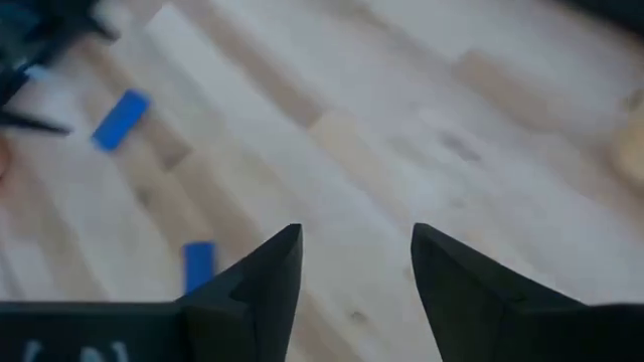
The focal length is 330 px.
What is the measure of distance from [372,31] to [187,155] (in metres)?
0.226

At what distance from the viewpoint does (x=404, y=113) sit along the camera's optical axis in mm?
284

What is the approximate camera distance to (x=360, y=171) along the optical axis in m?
0.284

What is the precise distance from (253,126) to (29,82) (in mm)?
376

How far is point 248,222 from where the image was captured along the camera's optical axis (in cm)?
30.5

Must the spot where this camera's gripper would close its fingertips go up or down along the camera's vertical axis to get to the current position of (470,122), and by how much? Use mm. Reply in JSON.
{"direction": "up", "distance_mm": 69}

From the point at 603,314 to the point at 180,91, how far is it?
40.3 centimetres

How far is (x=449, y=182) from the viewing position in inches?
10.26

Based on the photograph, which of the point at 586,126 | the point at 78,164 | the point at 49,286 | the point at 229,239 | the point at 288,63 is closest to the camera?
the point at 586,126

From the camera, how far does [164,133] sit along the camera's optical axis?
1.182 feet

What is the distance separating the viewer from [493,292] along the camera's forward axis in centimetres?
6.2

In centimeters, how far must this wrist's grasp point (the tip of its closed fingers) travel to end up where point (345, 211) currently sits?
17.1

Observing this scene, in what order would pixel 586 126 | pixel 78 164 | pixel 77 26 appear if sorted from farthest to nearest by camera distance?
pixel 77 26 → pixel 78 164 → pixel 586 126

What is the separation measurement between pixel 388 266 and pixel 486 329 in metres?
0.201

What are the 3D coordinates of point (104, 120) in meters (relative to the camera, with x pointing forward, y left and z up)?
(0.369, 0.255, 0.073)

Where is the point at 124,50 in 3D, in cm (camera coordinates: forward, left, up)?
(41.1, 25.8, 17.0)

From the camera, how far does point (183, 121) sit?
35.6cm

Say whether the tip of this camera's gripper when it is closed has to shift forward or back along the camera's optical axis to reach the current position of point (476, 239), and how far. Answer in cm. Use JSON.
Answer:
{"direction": "forward", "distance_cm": 13.6}

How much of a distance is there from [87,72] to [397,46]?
0.400m

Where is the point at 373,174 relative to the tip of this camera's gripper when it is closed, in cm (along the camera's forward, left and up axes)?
(17.1, -3.0, 2.7)

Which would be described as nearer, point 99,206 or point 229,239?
point 229,239

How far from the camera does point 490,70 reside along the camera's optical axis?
0.270m

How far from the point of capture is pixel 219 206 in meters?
0.318

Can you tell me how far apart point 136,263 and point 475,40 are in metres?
0.388

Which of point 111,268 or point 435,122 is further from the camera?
point 111,268

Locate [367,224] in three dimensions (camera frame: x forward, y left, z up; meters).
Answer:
(0.272, -0.034, -0.034)

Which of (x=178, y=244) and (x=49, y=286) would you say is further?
(x=49, y=286)
